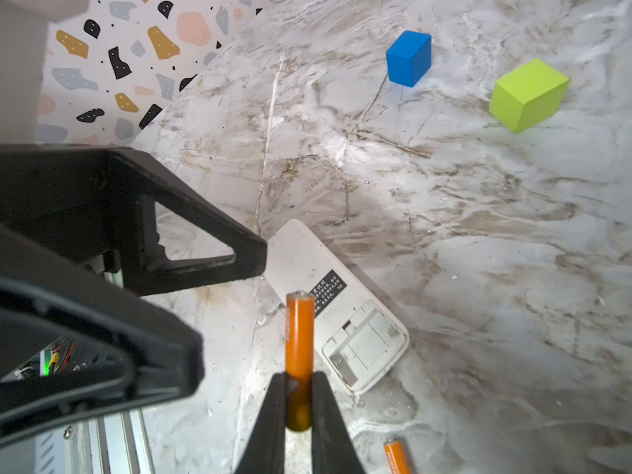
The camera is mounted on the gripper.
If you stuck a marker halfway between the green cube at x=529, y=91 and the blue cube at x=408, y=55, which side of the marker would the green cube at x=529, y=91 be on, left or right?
right
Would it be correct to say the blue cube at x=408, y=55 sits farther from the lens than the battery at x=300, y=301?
yes
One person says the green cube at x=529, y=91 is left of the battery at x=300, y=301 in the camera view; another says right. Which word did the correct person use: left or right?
right
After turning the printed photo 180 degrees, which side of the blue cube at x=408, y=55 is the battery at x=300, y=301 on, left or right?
right
